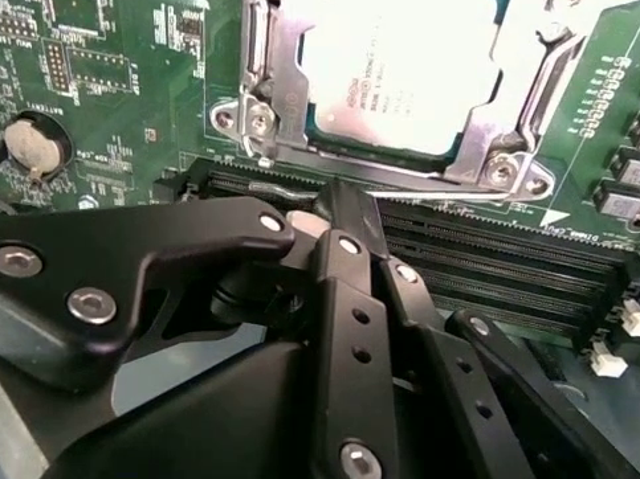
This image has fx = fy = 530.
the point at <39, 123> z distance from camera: 17 centimetres
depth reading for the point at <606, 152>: 15 centimetres
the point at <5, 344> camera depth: 7 centimetres
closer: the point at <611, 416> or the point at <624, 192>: the point at <624, 192>
